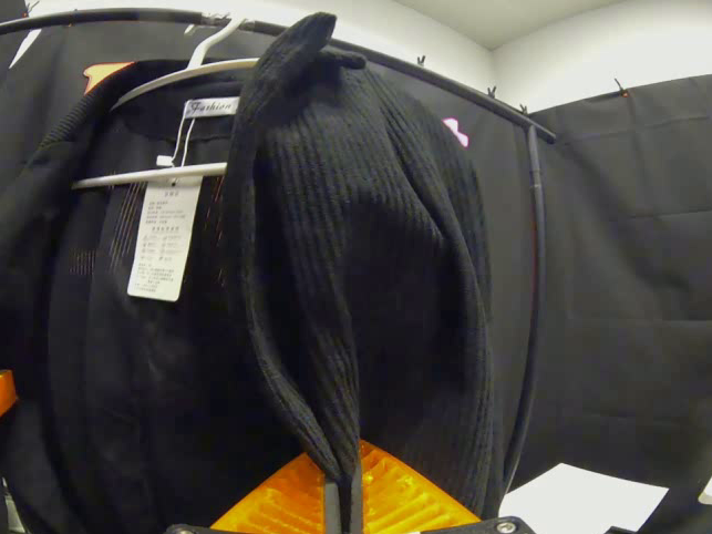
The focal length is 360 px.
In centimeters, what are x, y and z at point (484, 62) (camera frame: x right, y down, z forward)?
(92.3, -162.6, 199.1)

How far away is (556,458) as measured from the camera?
3.048ft

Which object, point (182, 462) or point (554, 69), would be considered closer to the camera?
point (182, 462)

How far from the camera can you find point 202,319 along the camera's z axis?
197 millimetres

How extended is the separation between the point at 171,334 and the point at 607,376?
1.209 m

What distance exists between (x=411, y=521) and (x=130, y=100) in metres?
0.358

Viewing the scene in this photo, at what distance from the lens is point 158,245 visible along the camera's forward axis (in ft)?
0.669

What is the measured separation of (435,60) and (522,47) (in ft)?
2.243

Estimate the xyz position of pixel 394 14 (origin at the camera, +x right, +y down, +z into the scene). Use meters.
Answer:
(0.263, -1.733, 1.629)

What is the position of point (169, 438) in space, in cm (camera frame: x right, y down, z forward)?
(-11.6, 12.2, 17.6)

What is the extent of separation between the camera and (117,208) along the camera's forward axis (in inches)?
8.27

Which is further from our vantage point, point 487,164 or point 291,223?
point 487,164

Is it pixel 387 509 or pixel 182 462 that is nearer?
pixel 387 509

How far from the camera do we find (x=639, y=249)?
2.889 ft

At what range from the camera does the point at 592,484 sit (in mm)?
603

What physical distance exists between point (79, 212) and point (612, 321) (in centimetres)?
129.2

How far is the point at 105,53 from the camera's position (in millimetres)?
690

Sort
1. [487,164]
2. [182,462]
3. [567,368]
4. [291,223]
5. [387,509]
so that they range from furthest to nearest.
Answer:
[487,164] → [567,368] → [182,462] → [291,223] → [387,509]

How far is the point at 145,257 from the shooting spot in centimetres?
20.4

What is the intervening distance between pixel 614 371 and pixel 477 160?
97.9cm

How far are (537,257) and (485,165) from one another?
3.215 feet

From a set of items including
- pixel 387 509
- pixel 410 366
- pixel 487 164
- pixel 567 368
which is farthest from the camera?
pixel 487 164

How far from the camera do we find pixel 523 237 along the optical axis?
50.76 inches
